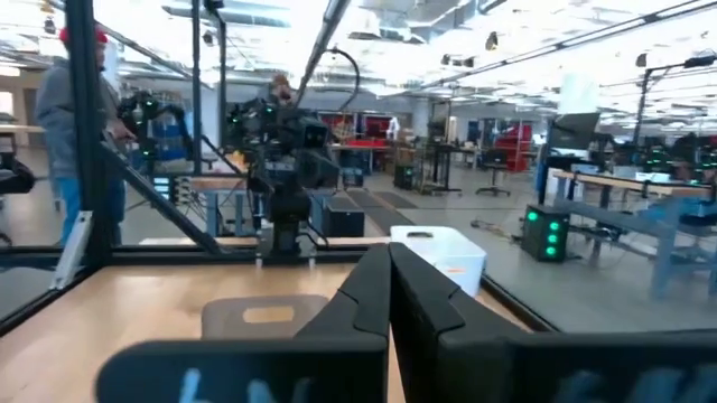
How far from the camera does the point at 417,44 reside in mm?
5046

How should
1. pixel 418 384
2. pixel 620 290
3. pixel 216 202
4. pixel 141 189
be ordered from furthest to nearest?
pixel 620 290 > pixel 216 202 > pixel 141 189 > pixel 418 384

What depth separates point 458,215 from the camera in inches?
184.70

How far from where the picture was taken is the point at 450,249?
25.55 inches

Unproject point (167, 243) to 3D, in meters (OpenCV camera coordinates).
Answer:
(-0.431, 0.095, 0.814)

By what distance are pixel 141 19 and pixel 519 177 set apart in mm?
5498

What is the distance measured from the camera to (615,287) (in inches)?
113.44

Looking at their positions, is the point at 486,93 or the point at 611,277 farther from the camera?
the point at 486,93

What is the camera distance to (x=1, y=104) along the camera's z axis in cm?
408.8

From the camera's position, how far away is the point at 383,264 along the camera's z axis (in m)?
0.09

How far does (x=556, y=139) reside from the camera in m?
3.92

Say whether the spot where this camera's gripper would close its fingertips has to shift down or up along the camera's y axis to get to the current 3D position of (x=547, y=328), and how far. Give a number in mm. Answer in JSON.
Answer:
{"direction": "down", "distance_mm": 161}

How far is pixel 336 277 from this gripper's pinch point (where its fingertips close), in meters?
0.60

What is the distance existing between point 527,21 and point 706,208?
9.822 ft

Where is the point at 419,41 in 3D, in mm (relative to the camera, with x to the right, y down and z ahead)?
(873, -2227, 5004)

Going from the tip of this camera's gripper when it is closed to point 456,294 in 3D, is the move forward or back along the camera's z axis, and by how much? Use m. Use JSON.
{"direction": "back", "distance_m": 0.039}

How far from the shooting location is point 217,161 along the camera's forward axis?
2329 mm

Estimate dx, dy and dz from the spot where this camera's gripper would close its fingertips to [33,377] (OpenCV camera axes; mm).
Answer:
(-353, 168, 268)

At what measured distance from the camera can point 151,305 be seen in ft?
1.78

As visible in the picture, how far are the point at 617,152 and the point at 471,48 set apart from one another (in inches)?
101.75

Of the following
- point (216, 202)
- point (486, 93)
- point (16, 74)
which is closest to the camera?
point (216, 202)

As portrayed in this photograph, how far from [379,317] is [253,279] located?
0.64 metres

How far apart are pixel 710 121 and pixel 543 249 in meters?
2.57

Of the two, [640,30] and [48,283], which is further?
[640,30]

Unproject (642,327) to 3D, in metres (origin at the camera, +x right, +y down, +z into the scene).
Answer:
(1.826, 0.806, 2.276)

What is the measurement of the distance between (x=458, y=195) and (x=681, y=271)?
2.71 metres

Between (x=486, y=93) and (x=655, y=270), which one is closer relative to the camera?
(x=655, y=270)
